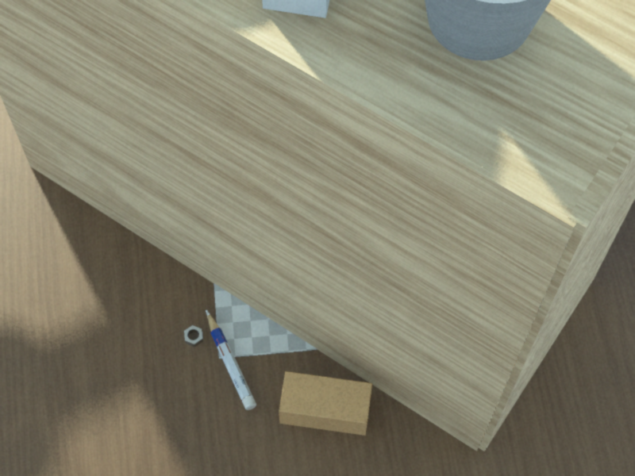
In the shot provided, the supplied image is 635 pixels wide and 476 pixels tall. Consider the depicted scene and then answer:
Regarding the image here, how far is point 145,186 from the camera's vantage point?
1098mm

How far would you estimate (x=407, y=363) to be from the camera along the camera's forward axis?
1063 mm

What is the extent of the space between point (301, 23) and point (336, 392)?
1.433ft

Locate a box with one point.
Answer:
(325,403)

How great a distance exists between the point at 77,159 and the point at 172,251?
0.413ft

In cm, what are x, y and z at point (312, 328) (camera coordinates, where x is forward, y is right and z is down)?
(113.9, -0.5, 8.1)

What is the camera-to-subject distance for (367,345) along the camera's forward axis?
1086mm

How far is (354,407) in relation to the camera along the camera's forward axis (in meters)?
1.115

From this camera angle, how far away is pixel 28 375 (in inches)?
45.90

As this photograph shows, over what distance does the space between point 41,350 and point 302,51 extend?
52.3 cm

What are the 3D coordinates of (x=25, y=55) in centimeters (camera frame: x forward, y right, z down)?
(102.0, -23.3, -14.5)

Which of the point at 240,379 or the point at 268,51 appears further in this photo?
the point at 240,379

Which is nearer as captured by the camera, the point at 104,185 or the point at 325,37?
the point at 325,37

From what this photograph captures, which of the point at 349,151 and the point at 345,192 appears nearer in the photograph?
the point at 349,151

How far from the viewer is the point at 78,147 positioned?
112.4 centimetres

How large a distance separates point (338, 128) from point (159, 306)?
45.2cm

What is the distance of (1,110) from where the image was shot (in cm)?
128.3

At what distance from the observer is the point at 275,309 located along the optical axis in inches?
45.62
